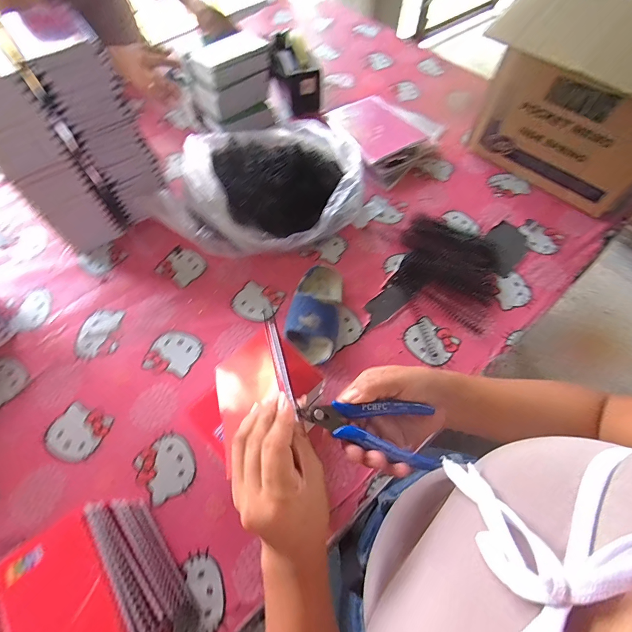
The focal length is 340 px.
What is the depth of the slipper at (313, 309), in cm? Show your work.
Opposite edges: (322, 265), (310, 364)
Real span across the view ≈ 16.0 cm
Span in the image = sqrt((322 - 310)^2 + (364 - 265)^2) = 100 px
Distance from the camera = focal length * real span / span in the image = 340 * 16.0 / 100 = 54.4 cm
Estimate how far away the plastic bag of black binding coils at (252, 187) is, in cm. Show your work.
Opposite edges: (140, 205), (363, 174)
Real span across the view ≈ 42.5 cm
Span in the image = sqrt((363 - 140)^2 + (205 - 174)^2) = 225 px
Distance from the camera = focal length * real span / span in the image = 340 * 42.5 / 225 = 64.2 cm
